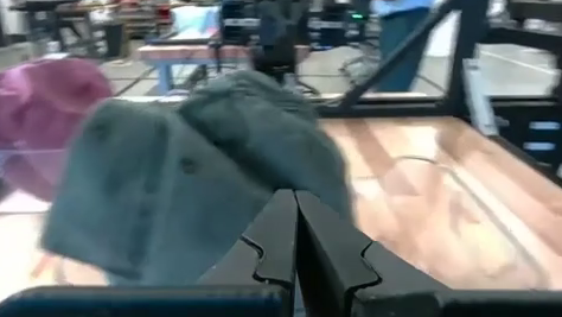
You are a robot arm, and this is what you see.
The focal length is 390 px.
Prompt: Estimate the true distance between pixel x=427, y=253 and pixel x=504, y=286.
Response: Roughly 6.9 cm.

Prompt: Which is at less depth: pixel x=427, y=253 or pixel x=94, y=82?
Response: Pretty sure it's pixel x=427, y=253.

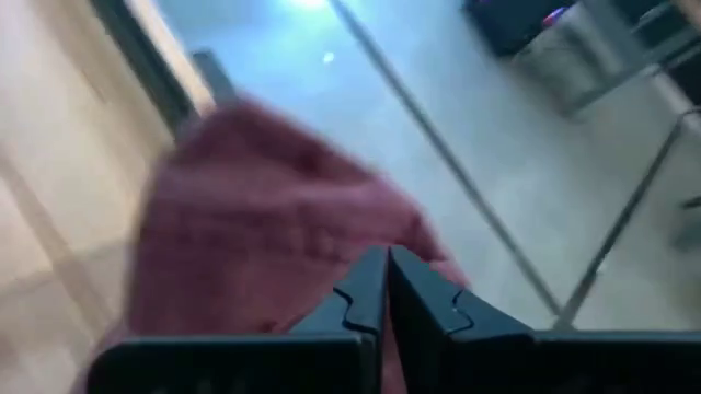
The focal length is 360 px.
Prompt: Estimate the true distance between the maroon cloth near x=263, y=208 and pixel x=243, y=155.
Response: Roughly 2.7 cm.

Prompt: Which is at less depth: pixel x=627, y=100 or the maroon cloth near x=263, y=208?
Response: Pretty sure it's the maroon cloth near x=263, y=208.

